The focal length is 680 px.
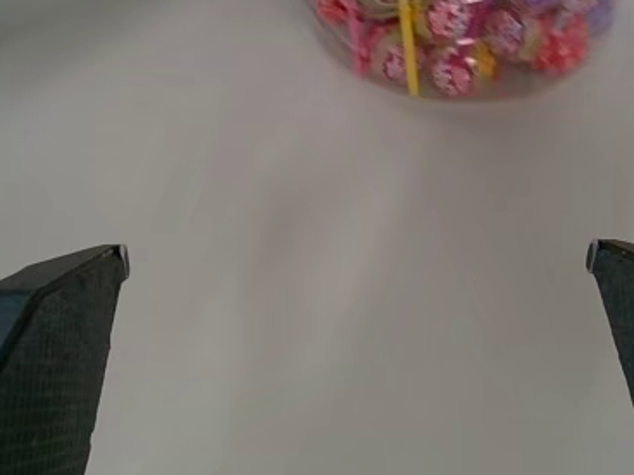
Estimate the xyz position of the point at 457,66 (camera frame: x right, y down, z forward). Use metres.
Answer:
(0.052, -0.064, 0.248)

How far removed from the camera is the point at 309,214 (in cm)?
22.6

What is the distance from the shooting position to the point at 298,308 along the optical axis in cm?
20.0

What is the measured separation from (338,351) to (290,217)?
0.177 ft

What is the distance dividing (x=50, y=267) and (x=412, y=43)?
0.188 metres

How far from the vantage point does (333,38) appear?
10.51 inches

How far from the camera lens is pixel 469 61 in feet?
0.807

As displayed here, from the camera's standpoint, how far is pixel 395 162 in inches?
9.61

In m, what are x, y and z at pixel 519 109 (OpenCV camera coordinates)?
(0.078, -0.049, 0.257)

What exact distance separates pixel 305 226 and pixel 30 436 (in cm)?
15.7

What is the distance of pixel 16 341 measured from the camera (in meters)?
0.068

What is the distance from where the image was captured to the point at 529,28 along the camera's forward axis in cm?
23.7

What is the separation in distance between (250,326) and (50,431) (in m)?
0.121

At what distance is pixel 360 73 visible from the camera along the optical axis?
265 millimetres

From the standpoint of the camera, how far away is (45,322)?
0.074m

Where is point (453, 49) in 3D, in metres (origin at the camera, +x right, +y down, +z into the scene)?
(0.049, -0.068, 0.242)

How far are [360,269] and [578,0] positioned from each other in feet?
0.403
